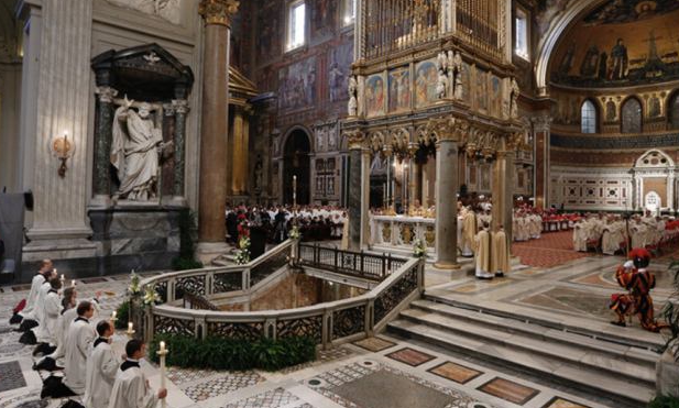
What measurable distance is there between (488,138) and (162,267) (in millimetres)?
9565

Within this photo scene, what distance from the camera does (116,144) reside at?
10.4 meters

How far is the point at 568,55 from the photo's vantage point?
92.3 feet

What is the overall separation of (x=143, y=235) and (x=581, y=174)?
93.2 ft

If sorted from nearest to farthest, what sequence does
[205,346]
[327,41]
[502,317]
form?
[205,346]
[502,317]
[327,41]

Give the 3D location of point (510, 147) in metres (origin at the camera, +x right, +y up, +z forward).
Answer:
(4.63, 1.54, 11.65)

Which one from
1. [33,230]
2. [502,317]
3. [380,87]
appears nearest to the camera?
[502,317]

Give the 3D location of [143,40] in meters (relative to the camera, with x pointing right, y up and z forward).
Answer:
(-5.53, 4.61, 10.99)

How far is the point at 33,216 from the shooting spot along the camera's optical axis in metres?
9.05

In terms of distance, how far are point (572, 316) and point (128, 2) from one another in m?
12.5

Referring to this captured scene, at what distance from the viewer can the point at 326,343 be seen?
5.94 meters

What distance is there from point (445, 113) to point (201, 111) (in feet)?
22.9

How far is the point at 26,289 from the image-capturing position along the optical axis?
28.0 feet

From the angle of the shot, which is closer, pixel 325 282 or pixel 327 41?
pixel 325 282

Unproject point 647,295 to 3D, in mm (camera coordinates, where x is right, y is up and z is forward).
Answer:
(4097, -1225, 5855)

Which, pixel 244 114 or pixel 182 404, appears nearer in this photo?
pixel 182 404

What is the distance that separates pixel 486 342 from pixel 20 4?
1244 cm

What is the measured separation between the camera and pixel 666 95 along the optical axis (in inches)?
1079

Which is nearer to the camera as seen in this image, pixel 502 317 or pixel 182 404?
pixel 182 404

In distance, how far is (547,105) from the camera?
2626 cm

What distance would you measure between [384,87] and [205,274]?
6581 mm

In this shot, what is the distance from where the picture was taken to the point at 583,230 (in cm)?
1491

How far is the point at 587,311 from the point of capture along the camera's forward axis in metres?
6.78
